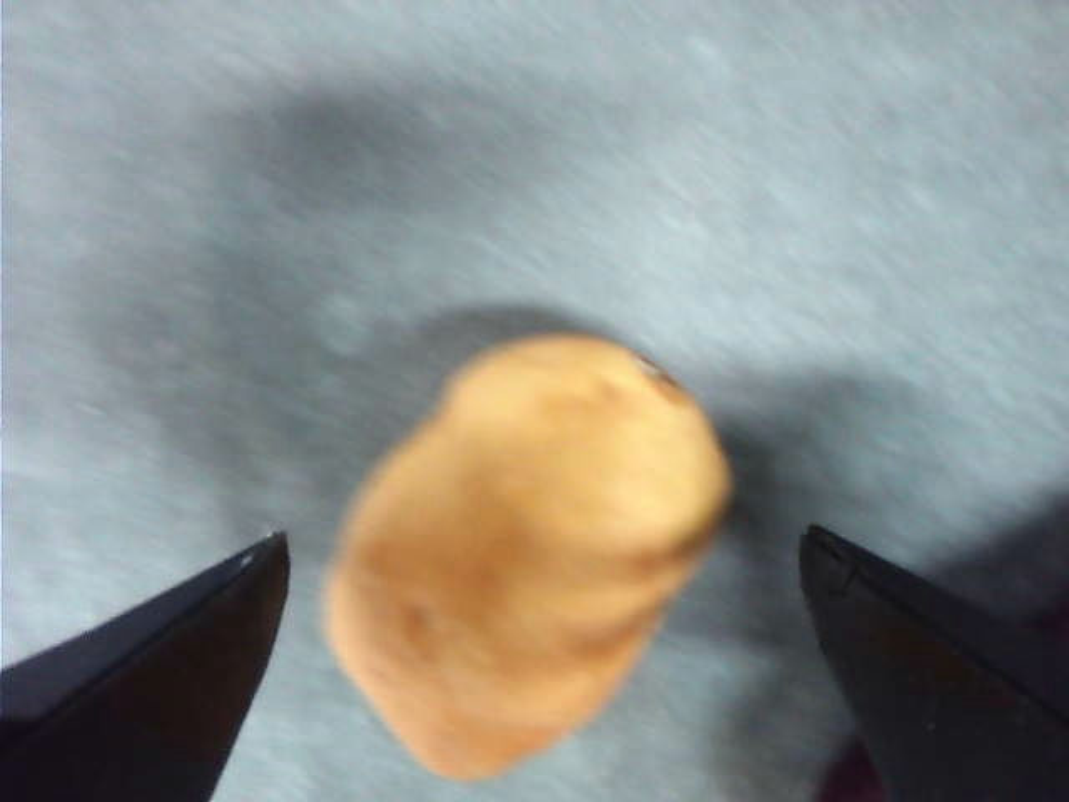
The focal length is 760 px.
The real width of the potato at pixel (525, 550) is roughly 6.1 cm.
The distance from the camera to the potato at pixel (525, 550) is 13.1 cm.
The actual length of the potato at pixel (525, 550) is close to 8.9 cm.
